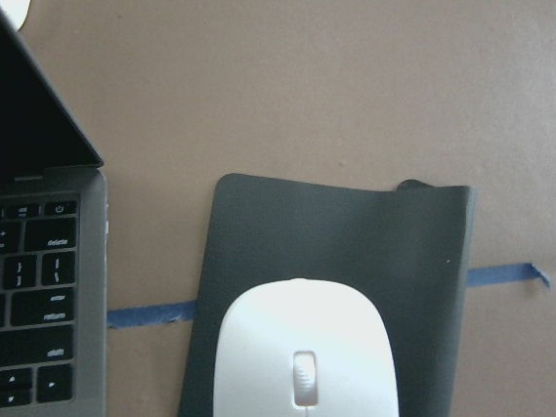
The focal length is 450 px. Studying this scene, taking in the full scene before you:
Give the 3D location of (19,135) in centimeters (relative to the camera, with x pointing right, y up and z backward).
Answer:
(-12.1, 3.4, -21.0)

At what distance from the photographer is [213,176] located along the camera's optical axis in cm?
26.8

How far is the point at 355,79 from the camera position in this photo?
0.294m

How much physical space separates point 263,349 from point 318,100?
178 millimetres

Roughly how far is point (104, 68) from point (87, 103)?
2.5 centimetres

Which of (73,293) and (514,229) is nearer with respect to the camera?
(73,293)

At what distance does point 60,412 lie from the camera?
0.737ft

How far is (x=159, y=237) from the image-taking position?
0.255m

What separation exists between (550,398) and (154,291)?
225 millimetres

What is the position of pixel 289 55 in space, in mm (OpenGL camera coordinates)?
(8, 100, -294)

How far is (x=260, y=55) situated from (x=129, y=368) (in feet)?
0.661

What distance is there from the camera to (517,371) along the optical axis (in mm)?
255

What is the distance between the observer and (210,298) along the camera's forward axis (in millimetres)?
247

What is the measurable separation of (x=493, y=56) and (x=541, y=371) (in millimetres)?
202

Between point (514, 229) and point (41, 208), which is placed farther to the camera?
point (514, 229)

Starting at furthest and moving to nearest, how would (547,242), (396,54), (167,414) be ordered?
(396,54)
(547,242)
(167,414)

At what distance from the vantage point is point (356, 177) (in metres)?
0.276

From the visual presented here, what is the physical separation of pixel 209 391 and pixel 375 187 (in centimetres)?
14.9

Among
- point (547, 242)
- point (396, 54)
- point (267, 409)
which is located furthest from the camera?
point (396, 54)

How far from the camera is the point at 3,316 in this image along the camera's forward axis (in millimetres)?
231

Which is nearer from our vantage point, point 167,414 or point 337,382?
point 337,382

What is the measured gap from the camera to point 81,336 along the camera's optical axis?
0.765 ft

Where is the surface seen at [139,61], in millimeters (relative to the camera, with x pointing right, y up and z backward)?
(-87, 93, -283)
